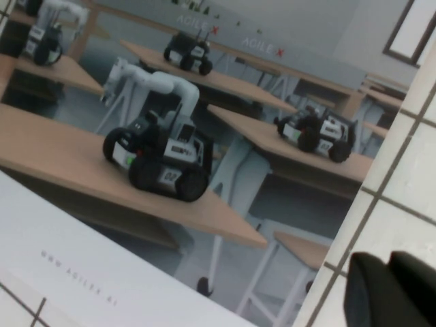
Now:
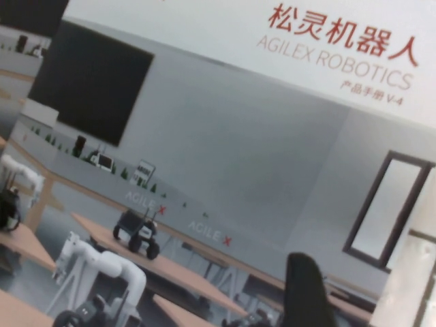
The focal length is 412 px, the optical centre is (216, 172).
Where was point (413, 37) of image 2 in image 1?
out of view
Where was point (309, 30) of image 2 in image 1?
out of view
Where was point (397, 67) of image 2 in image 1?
out of view
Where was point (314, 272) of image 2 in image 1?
on the gripper
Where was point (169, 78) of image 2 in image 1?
out of view
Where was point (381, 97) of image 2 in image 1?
out of view
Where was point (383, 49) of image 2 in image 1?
out of view
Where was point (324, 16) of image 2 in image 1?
out of view
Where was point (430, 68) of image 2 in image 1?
out of view
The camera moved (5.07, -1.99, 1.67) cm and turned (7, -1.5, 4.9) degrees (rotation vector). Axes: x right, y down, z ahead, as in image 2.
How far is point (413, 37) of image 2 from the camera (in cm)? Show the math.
Same point in image 1: out of view, so can't triangulate
Depth ≈ 18.2 cm
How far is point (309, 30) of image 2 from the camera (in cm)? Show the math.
Same point in image 1: out of view, so can't triangulate
Depth ≈ 19.5 cm
